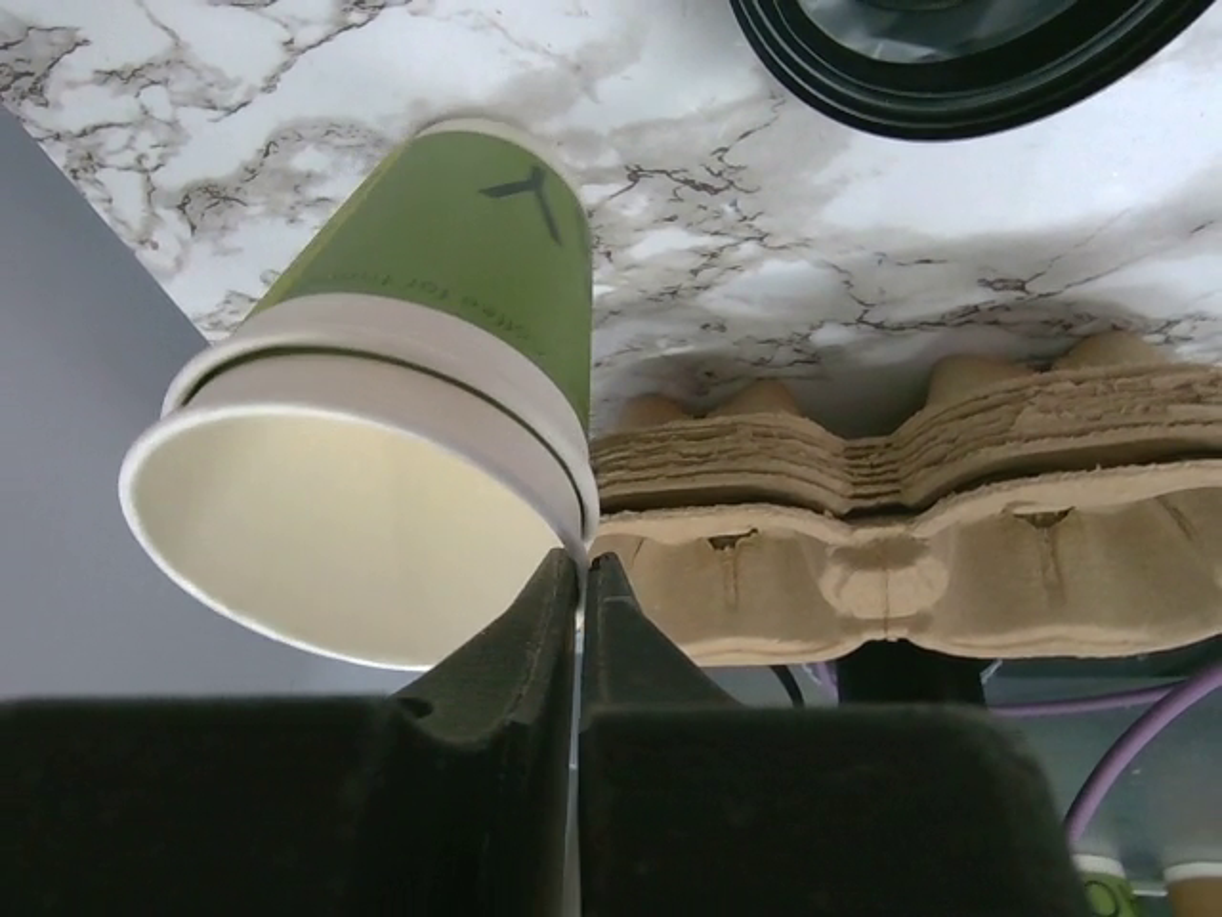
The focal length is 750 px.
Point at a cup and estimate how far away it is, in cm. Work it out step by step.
Location: (358, 472)
Edges: (237, 619), (589, 256)
Span in the image = √((589 − 237)² + (619 − 256)²) = 506 px
True span ≈ 11.4 cm
Depth = focal length × true span ÷ span in the image = 750 × 11.4 ÷ 506 = 16.9 cm
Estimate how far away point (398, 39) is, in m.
0.19
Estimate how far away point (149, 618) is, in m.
0.30
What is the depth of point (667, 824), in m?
0.03
